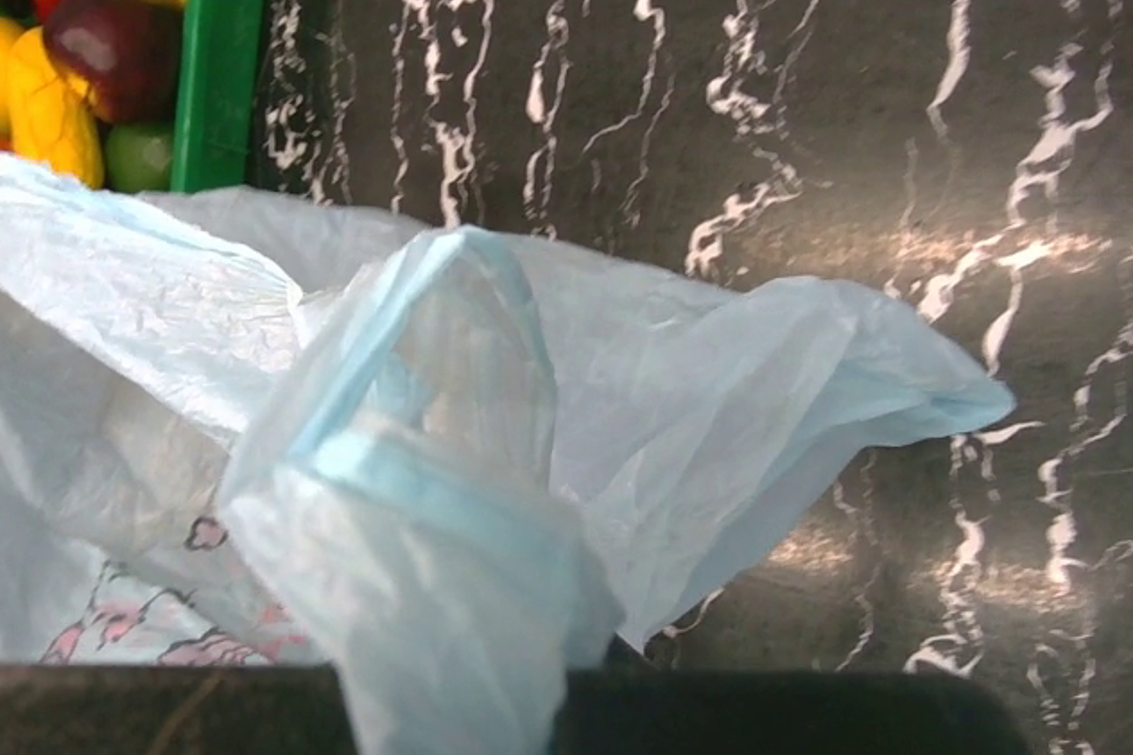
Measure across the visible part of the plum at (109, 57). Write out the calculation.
True size ≈ 7.0 cm
Opposite edges: (49, 57), (180, 57)
Apparent size = 180 - 49 = 131 px
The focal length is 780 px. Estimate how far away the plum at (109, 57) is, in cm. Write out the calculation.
Distance from the camera = focal length * true size / apparent size = 780 * 7.0 / 131 = 41.7 cm
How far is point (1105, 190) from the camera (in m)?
0.307
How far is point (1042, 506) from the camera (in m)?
0.327
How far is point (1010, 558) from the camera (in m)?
0.334
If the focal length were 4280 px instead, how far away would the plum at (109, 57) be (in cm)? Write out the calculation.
Distance from the camera = focal length * true size / apparent size = 4280 * 7.0 / 131 = 228.7 cm
